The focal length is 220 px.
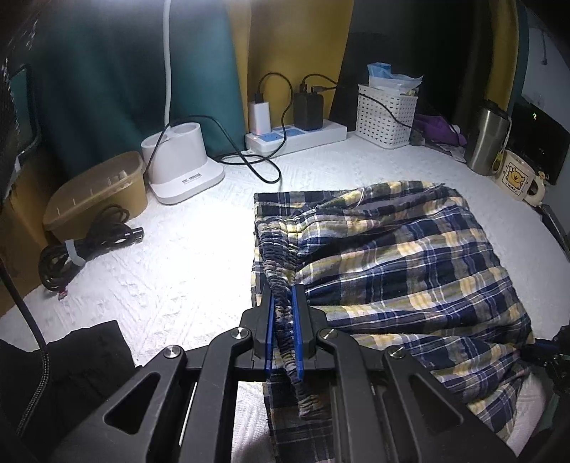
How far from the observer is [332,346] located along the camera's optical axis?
7.2 cm

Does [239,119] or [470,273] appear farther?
[239,119]

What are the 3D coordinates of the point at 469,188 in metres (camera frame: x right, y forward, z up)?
(0.341, 0.295, 0.087)

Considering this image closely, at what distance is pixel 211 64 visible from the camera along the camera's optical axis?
0.663 feet

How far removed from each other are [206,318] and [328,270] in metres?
0.099

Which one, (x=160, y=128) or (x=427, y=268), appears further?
(x=160, y=128)

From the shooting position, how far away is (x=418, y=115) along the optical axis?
426mm

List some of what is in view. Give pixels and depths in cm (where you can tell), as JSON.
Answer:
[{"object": "tan box", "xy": [96, 192]}, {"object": "gathered elastic waistband", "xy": [281, 256], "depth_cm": 12.8}, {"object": "bear mug", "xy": [516, 177]}, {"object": "white textured cloth", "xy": [171, 270], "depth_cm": 18.3}, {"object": "steel tumbler", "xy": [490, 139]}, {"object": "white basket", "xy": [386, 118], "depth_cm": 33.9}]

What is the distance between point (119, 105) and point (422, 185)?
1.291ft

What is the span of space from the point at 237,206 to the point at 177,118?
17.4 centimetres

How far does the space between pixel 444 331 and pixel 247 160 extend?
0.336 meters

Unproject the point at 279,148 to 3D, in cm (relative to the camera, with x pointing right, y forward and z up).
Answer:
(-1.0, 33.0, 13.9)

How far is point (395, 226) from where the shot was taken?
15.7cm

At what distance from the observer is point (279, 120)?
0.364m

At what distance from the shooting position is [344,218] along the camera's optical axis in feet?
0.479

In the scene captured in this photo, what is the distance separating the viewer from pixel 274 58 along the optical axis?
278 mm

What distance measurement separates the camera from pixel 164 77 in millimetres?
195
